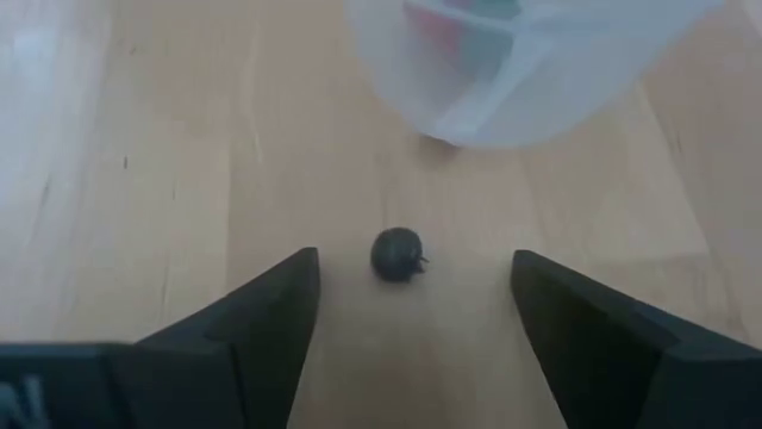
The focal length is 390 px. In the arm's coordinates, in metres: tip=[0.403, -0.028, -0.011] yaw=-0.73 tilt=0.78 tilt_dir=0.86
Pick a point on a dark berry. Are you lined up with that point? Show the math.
Dark berry: at (397, 253)
Spot straight below the gripper: (421, 279)
Gap right in the picture ≈ -0.007 m
Gap up in the picture ≈ 0.006 m
Picture right, in the arm's axes = (cos(yaw), sin(yaw)) = (cos(-0.73), sin(-0.73)) = (0.745, -0.667)
Picture up, in the arm's axes = (-sin(yaw), cos(yaw)) = (0.667, 0.745)
Move = gap right · picture right + gap up · picture up = -0.007 · (0.745, -0.667) + 0.006 · (0.667, 0.745) = (-0.001, 0.009) m
Target = tip + move = (0.403, -0.028) + (-0.001, 0.009) = (0.402, -0.019) m
Length of the move = √((-0.001)² + 0.009²) = 0.009 m
Lined up (within 0.02 m)? 0.009 < 0.02, so yes
